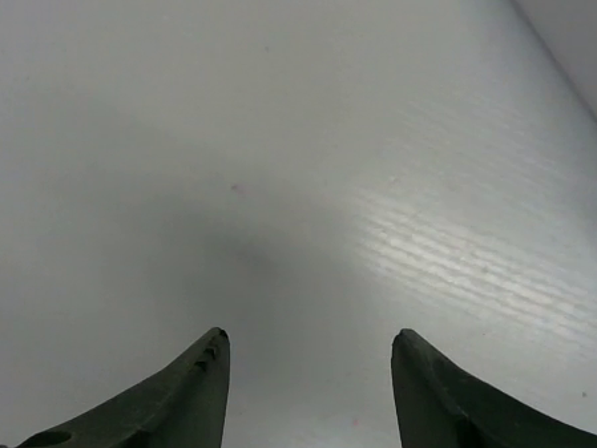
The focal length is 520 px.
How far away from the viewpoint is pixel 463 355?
0.252 m

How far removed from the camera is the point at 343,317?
0.840 ft

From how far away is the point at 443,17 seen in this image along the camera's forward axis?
258 millimetres

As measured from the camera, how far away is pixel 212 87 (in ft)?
0.864

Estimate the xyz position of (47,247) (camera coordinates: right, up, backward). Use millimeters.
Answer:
(-126, -12, -266)

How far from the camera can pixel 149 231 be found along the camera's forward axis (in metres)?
0.263

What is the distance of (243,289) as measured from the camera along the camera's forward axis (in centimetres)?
25.9

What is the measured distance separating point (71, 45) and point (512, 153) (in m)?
0.224

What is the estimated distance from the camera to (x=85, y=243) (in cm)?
26.5

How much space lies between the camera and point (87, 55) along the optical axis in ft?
0.878

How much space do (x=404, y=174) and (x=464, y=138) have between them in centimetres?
3.4

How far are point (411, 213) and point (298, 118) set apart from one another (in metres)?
0.072

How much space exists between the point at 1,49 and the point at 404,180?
211 millimetres

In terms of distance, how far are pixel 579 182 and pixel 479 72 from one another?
7.3cm

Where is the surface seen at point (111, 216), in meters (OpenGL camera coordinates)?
(-0.093, 0.004, -0.264)

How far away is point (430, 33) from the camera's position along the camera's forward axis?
0.846 feet

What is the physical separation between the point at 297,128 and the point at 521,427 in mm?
204

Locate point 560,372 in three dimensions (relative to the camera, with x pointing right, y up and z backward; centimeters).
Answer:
(13.0, -7.4, -24.9)
